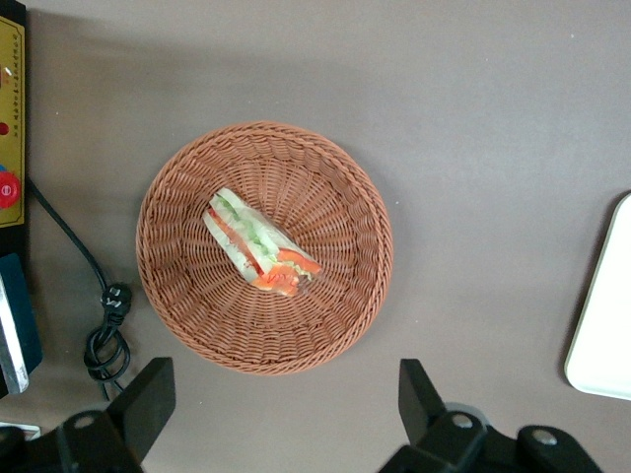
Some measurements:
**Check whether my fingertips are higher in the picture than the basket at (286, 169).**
no

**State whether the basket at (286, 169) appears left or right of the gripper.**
left

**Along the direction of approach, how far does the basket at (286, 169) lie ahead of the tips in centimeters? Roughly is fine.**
31

